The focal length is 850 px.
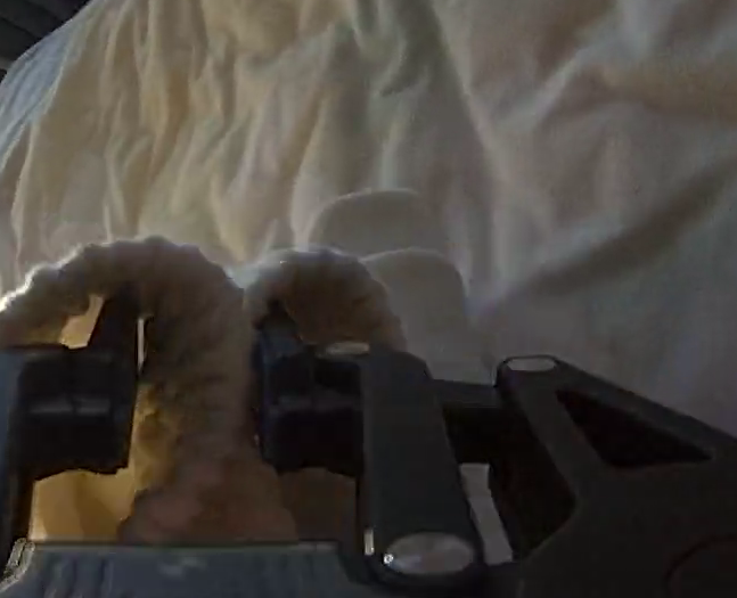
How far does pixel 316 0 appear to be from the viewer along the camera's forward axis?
13.56 inches

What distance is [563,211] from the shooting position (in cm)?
22.0

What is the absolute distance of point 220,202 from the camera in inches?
14.51

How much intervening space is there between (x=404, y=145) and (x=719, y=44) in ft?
0.386

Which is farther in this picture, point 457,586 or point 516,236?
point 516,236

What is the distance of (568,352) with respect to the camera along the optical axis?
0.207 meters

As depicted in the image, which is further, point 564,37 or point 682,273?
point 564,37

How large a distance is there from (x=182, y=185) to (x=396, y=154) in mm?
159

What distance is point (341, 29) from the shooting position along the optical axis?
1.071ft

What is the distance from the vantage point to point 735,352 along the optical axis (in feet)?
0.564

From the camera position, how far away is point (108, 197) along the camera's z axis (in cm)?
45.3

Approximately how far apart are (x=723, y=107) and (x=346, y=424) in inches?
5.44

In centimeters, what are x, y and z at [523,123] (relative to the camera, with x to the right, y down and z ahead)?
(4.5, -4.9, 23.9)

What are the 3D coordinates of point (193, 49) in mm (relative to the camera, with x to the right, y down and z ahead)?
(-92, -131, 427)

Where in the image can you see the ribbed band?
[182,316]

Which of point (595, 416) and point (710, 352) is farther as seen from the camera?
point (710, 352)

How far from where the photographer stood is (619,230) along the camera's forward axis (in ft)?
0.671

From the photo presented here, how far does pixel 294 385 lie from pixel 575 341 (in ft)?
0.397
